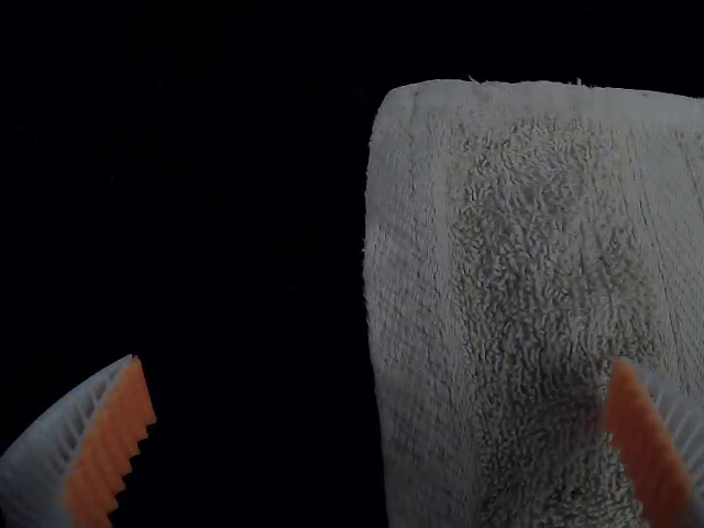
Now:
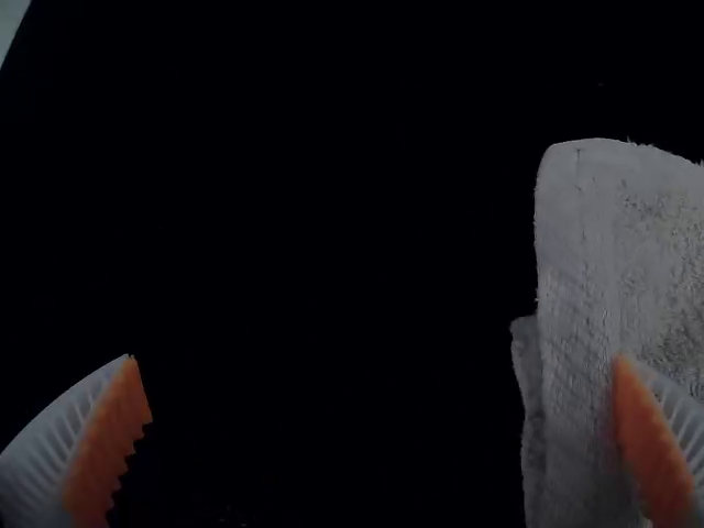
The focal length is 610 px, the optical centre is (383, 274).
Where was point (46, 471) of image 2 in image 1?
on the gripper
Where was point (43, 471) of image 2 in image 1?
on the gripper
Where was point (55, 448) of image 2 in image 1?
on the gripper
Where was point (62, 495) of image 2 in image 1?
on the gripper
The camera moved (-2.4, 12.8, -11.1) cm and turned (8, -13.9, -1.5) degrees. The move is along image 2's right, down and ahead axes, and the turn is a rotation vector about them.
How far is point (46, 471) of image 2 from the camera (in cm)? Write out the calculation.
Match in image 1: it moves with the camera, so can't triangulate
Depth ≈ 8.6 cm
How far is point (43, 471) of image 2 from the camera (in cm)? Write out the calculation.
Match in image 1: it moves with the camera, so can't triangulate
Depth ≈ 8.6 cm
